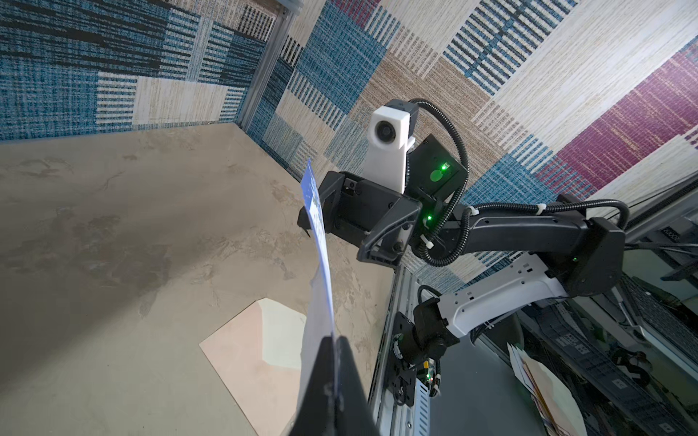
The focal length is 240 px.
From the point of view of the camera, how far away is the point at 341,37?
0.680m

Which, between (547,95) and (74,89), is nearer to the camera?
(74,89)

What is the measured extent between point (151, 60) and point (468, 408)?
1.008 metres

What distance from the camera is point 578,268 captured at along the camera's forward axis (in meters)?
0.353

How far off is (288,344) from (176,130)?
55.9 cm

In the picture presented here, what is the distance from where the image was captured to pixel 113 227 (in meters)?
0.387

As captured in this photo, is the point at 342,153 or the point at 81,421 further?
the point at 342,153

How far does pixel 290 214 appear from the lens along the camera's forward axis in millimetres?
670

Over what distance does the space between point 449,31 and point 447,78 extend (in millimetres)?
96

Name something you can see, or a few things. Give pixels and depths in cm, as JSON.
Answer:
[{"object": "peach envelope", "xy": [245, 351], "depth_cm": 37.9}]

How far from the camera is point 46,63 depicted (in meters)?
0.385

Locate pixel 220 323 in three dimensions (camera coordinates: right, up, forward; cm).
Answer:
(-17.9, -16.7, 38.5)

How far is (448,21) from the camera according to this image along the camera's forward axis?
1.908ft

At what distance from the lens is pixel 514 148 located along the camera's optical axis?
61.6cm

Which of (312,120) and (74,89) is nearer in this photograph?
(74,89)

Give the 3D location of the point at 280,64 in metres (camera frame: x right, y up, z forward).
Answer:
(-0.169, 0.430, 0.769)

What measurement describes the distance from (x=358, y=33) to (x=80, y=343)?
789 millimetres

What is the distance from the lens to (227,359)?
358 millimetres
